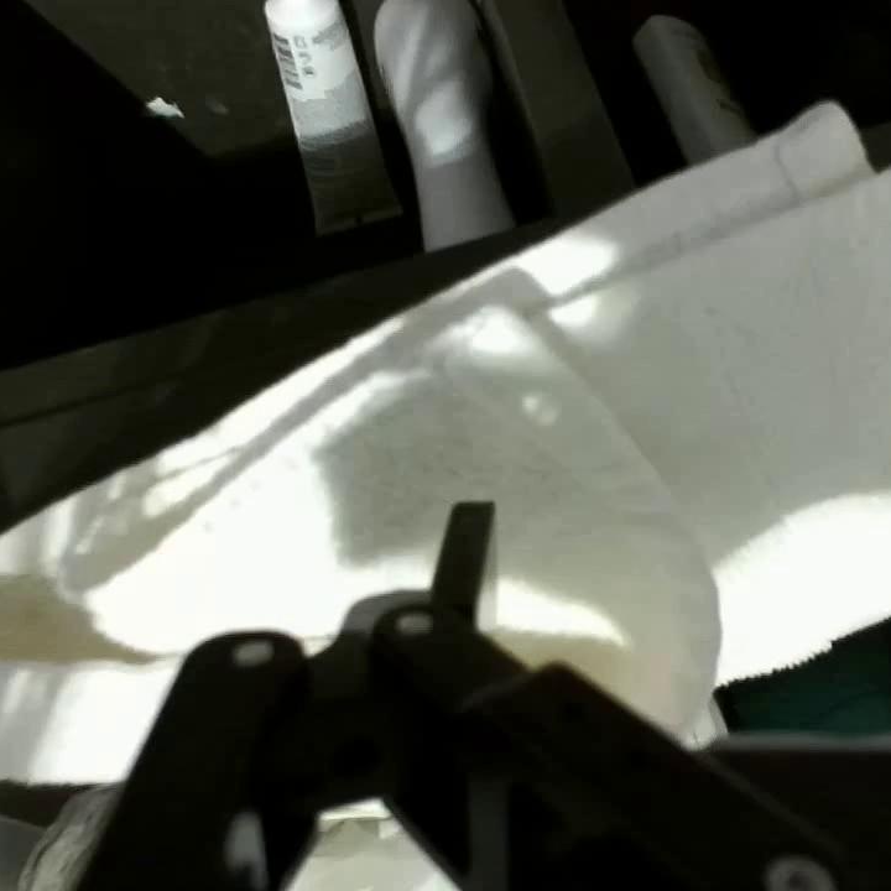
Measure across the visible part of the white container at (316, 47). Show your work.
True size ≈ 3.5 cm
Opposite edges: (291, 118), (367, 100)
Size in the image = √((367 - 291)² + (118 - 100)²) = 78 px
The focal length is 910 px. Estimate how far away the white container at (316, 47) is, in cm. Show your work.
Distance = focal length · true size / size in the image = 910 · 3.5 / 78 = 40.8 cm
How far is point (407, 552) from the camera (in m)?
0.175
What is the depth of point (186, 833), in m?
0.081
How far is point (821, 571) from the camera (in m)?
0.201
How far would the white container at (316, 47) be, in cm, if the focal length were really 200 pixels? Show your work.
Distance = focal length · true size / size in the image = 200 · 3.5 / 78 = 9.0 cm
